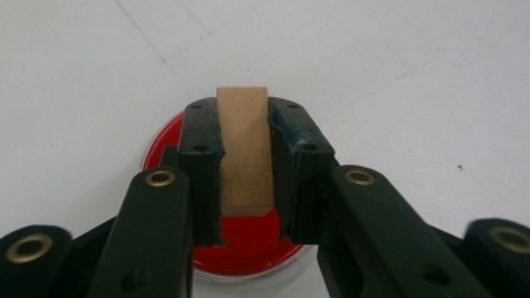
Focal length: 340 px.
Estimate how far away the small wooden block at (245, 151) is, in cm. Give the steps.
Actual size ≈ 4.3 cm
Edges: (243, 86), (248, 216)
Size in the image = √((248 − 243)² + (216 − 86)²) = 130 px
Depth = focal length × actual size ÷ size in the image = 340 × 4.3 ÷ 130 = 11.2 cm
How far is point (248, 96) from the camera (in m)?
0.114
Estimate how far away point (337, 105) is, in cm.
16.7
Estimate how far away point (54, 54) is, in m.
0.190
